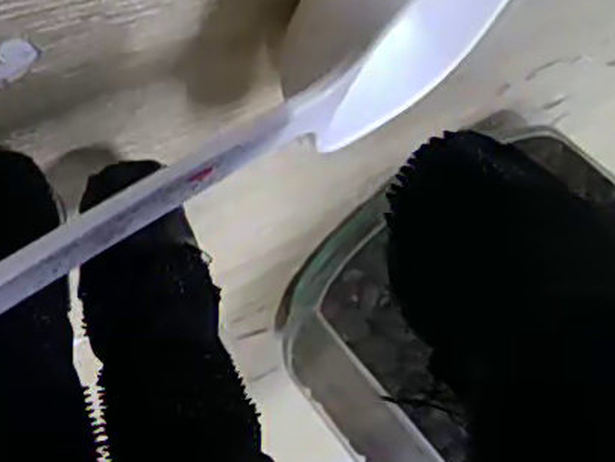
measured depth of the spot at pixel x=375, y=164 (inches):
9.6
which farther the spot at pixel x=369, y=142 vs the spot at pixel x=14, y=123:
spot at pixel x=369, y=142
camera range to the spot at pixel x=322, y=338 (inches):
10.7
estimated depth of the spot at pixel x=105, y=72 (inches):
5.3
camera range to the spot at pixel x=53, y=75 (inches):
5.0
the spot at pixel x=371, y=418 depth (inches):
10.5
